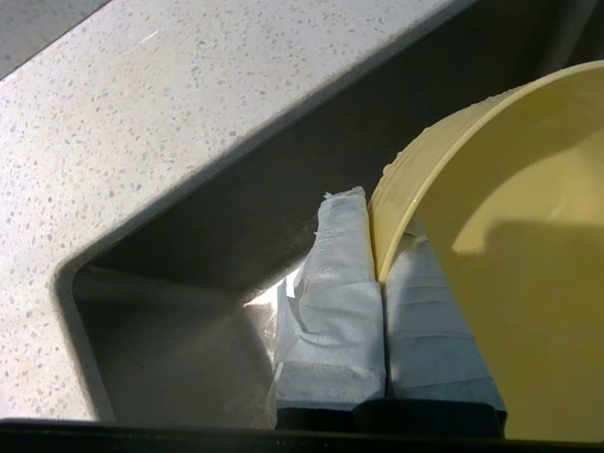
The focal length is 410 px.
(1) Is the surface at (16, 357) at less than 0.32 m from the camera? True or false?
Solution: true
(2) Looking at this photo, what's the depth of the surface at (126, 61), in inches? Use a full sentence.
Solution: The surface at (126, 61) is at a depth of 10.6 in.
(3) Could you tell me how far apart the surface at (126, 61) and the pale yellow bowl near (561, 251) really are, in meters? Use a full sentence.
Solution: The surface at (126, 61) and the pale yellow bowl near (561, 251) are 0.273 m apart.
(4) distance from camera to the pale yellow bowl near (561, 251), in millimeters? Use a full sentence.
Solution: The depth of the pale yellow bowl near (561, 251) is 169 mm.
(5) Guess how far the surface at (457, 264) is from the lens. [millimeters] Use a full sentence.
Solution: The camera is separated from the surface at (457, 264) by 172 mm.
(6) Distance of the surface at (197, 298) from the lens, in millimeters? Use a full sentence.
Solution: In this image, the depth of the surface at (197, 298) is roughly 367 mm.
